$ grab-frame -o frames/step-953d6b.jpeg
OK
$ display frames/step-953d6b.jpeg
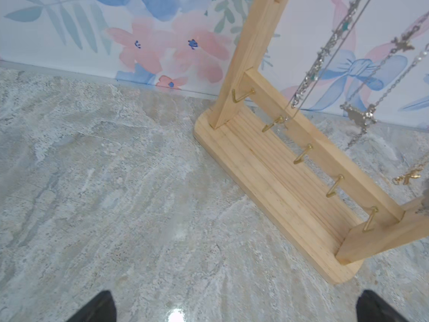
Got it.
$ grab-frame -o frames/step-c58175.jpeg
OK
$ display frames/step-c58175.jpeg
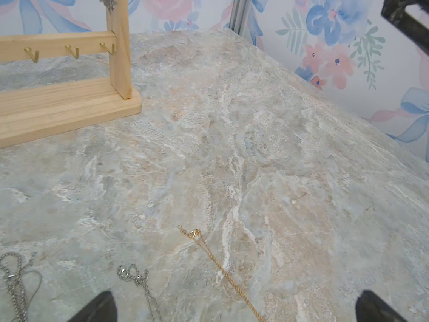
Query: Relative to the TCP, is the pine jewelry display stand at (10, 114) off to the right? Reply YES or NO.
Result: NO
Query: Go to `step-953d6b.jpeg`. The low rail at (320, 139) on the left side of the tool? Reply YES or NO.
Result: NO
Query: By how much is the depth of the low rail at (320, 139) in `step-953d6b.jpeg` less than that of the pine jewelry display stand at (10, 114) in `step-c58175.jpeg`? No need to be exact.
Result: 62 millimetres
